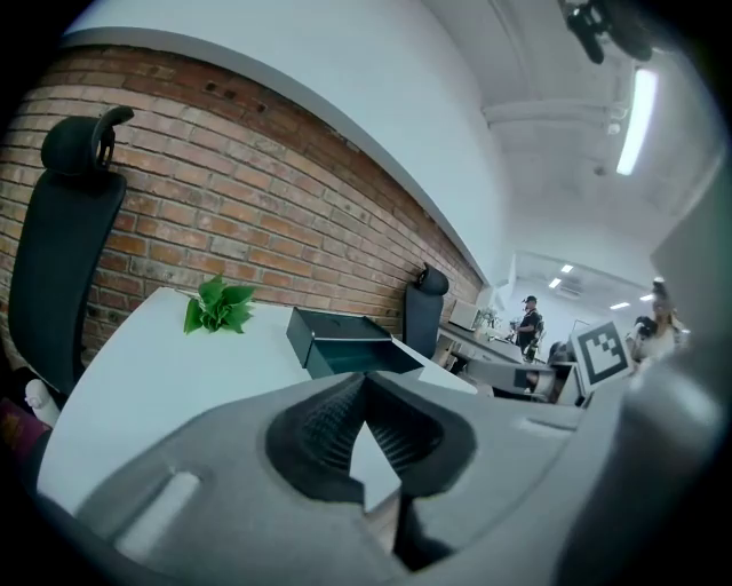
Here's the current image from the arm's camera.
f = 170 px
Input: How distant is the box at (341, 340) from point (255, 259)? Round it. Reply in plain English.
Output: It's about 39 cm.
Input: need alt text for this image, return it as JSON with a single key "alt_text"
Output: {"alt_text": "Wide-angle view from a gripper over a white table with a leafy plant and an open dark green box, beside a brick wall in an office"}
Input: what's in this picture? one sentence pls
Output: A fisheye view past gripper jaws shows a white table with a green leafy plant and an open dark green box, in an office with a brick wall, black chairs and people in the background.
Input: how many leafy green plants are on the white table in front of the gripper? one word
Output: One
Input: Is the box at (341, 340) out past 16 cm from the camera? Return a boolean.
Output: true
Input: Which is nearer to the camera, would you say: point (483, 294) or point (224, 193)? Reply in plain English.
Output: That would be point (224, 193).
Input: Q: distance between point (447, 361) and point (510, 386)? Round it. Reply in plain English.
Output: Looks like 259 cm.
